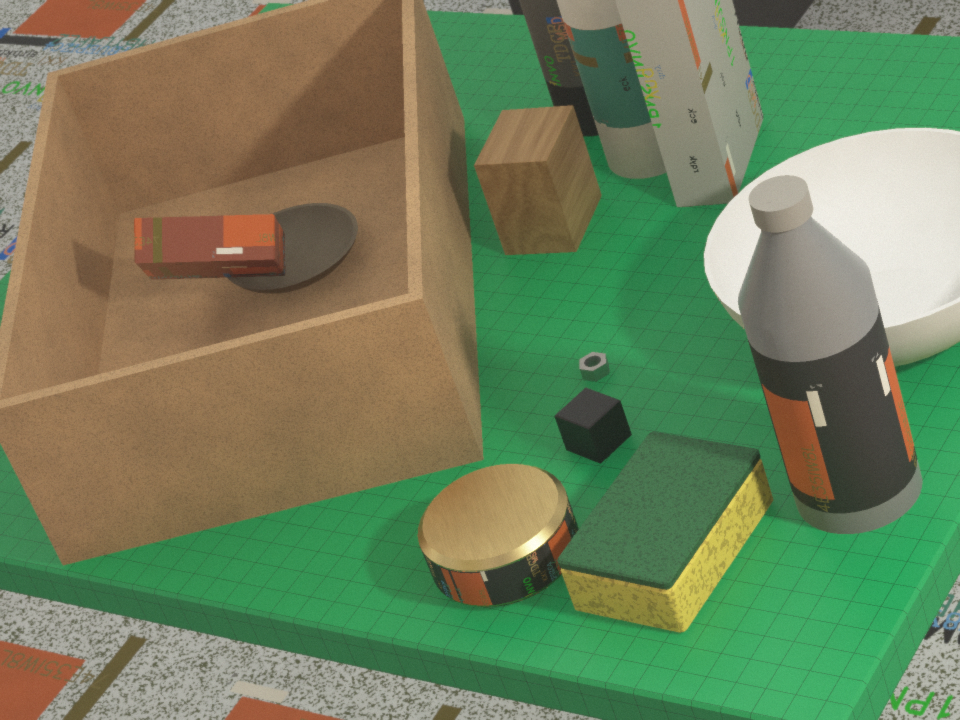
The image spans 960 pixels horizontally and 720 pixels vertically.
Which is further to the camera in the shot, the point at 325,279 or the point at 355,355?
the point at 325,279

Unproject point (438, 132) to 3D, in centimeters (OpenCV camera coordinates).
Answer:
(-2.7, -14.5, 173.2)

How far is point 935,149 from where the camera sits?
1591 millimetres

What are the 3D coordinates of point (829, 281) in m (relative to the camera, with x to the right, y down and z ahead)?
(0.174, -0.039, 1.348)

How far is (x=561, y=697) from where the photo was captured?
142.2 cm

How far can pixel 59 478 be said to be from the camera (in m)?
1.568

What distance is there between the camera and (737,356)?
62.13 inches

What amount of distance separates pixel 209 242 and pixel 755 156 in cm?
35.3

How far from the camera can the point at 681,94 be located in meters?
1.657

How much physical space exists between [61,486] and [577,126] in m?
0.403

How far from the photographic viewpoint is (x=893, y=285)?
62.27 inches

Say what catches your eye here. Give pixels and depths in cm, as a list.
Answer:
- block (538,180): 168.0 cm
- sponge (666,531): 141.6 cm

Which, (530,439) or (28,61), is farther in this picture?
(28,61)

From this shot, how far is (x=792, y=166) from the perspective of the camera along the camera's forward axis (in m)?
1.606

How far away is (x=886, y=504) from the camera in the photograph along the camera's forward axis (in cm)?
142.1

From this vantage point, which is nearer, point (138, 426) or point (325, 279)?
point (138, 426)

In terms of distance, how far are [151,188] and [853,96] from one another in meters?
0.493

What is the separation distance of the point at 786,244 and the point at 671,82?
0.331 meters
